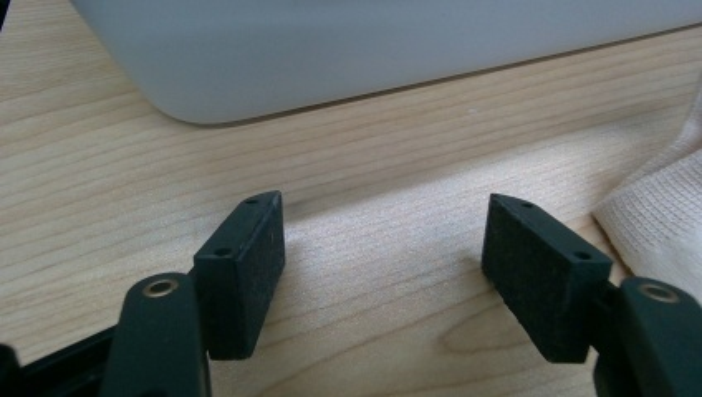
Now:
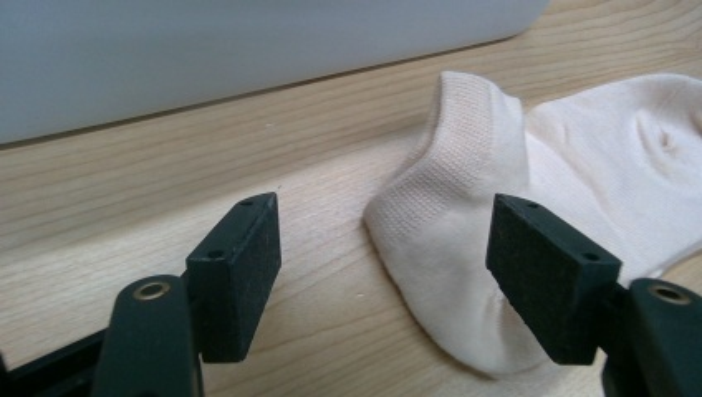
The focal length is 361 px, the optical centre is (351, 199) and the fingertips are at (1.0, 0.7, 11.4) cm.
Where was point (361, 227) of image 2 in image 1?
[589, 225]
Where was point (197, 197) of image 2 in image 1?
[412, 180]
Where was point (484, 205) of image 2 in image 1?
out of view
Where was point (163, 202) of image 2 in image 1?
[378, 183]
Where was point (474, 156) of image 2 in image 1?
out of view
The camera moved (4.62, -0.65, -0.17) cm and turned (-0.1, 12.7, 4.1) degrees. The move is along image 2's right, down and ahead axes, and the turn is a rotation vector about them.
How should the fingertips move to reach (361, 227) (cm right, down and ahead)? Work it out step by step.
Match in image 1: (589, 225)
Lens distortion: small
With the camera's turn undone = (589, 225) rotated by (0.1, -12.7, -4.1) degrees = (488, 209)
Shift in x = 488 − 361 = 127 px
Pixels from centre = 488 − 351 = 137 px
Depth = (focal length × move right − pixels from centre × move ahead) ÷ shift = (361 × 4.62 − 137 × (-0.17)) ÷ 127 = (1667.82 − (-23.29)) ÷ 127 = 1691.11 ÷ 127 = 13.3 cm
Right of the camera = (x − centre x) × depth ÷ focal length = (361 − 351) × 13.3 ÷ 361 = 0.4 cm
Down from the camera = (y − centre y) × depth ÷ focal length = (227 − 199) × 13.3 ÷ 361 = 1.0 cm
From the fingertips = (right, down, depth) − fingertips = (0.4, 1.0, 13.3) − (1.0, 0.7, 11.4) = (-0.6, 0.3, 1.9) cm
Would closing now pinch that exact spot? no
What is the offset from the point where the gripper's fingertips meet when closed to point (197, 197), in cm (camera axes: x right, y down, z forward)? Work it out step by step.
Match in image 1: (412, 180)
Lens distortion: small
With the camera's turn undone = (412, 180) rotated by (0.1, -12.7, -4.1) degrees = (330, 178)
Shift in x = 330 − 197 = 133 px
Pixels from centre = 330 − 351 = -21 px
Depth = (focal length × move right − pixels from centre × move ahead) ÷ shift = (361 × 4.62 − (-21) × (-0.17)) ÷ 133 = (1667.82 − 3.57) ÷ 133 = 1664.25 ÷ 133 = 12.5 cm
Right of the camera = (x − centre x) × depth ÷ focal length = (197 − 351) × 12.5 ÷ 361 = -5.3 cm
Down from the camera = (y − centre y) × depth ÷ focal length = (197 − 199) × 12.5 ÷ 361 = -0.1 cm
From the fingertips = (right, down, depth) − fingertips = (-5.3, -0.1, 12.5) − (1.0, 0.7, 11.4) = (-6.3, -0.8, 1.1) cm
Would closing now pinch that exact spot? no
